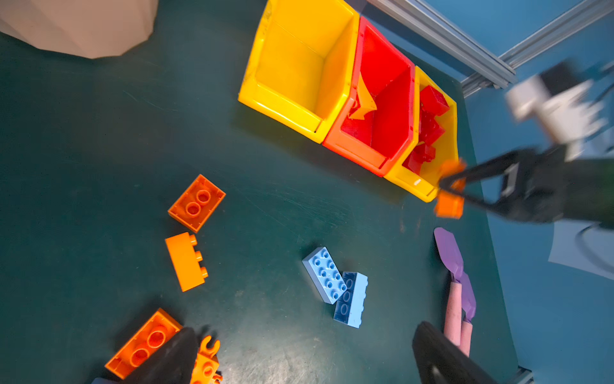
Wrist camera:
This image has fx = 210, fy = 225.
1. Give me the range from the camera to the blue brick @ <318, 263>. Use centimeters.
Maybe 28 centimeters.
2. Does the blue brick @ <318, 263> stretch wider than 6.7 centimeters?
nope
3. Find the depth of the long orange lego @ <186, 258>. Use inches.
Depth: 8 inches.
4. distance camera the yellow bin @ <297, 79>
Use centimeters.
Approximately 33 centimeters.
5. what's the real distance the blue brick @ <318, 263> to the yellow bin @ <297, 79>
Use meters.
Around 0.26 meters.
